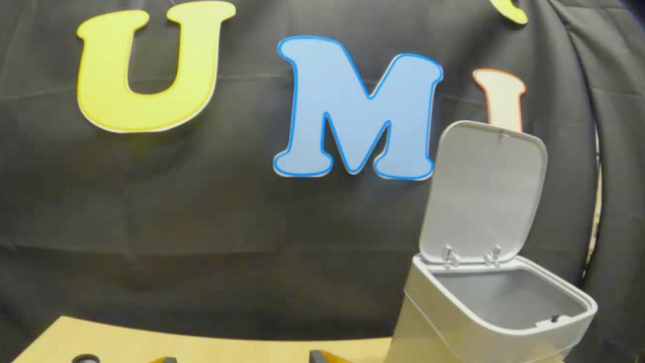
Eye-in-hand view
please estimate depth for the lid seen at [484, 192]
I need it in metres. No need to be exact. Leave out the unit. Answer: 0.41
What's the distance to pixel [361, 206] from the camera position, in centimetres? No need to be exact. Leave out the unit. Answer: 68
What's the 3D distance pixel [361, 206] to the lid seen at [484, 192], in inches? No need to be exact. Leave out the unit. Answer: 12
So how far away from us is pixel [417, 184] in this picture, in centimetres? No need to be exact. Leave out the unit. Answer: 72
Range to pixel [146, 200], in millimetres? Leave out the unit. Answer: 552
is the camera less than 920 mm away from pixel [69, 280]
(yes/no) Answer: yes
